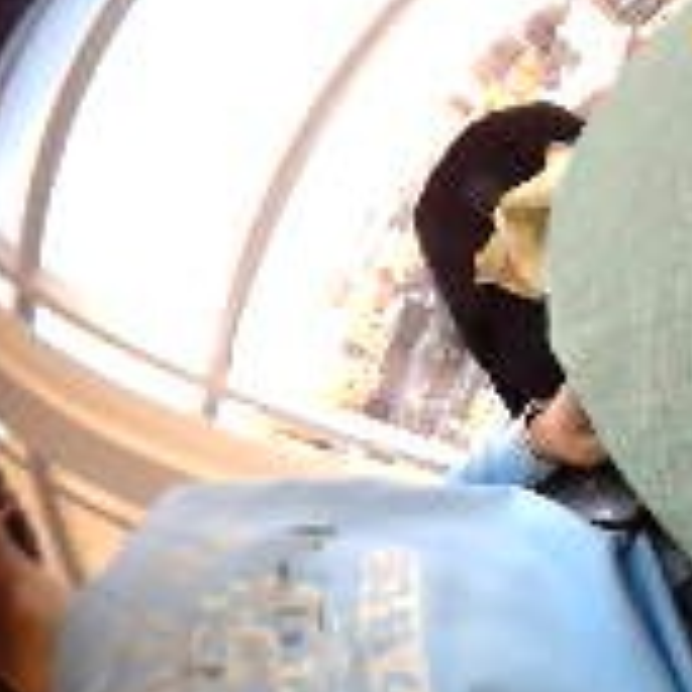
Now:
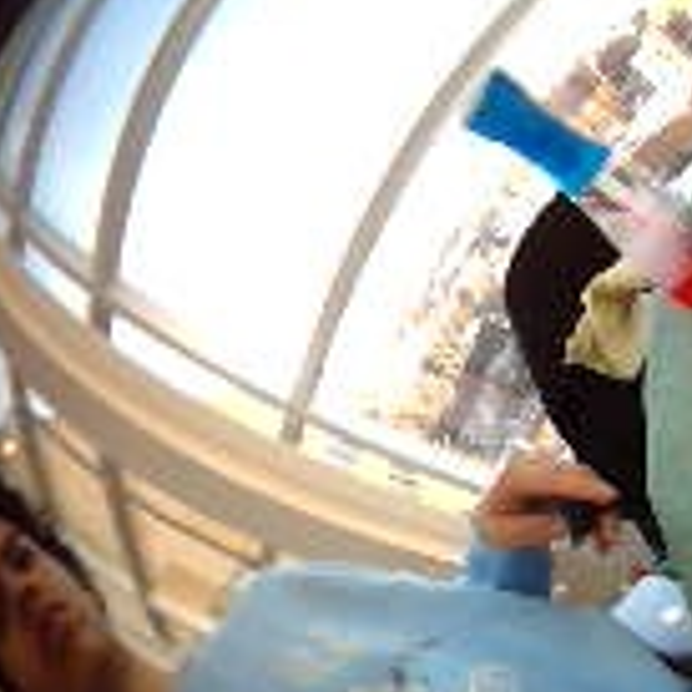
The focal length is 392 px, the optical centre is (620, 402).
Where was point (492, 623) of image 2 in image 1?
[398, 508]
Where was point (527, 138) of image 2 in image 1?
moved
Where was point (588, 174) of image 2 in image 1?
moved
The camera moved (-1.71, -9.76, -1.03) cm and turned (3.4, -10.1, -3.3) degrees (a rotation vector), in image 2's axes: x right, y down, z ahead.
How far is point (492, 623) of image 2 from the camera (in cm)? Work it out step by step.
In image 1: (398, 508)
Lens distortion: too large to triangulate
Depth: about 29.9 cm
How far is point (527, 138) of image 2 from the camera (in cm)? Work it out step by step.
In image 1: it moved, so can't triangulate
Depth: about 26.3 cm
